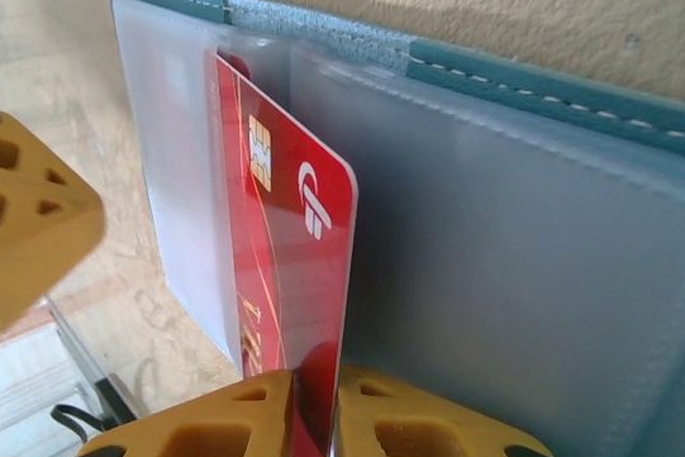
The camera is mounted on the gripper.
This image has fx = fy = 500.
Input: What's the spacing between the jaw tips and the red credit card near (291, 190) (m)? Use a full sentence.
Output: The gap between the jaw tips and the red credit card near (291, 190) is about 0.043 m.
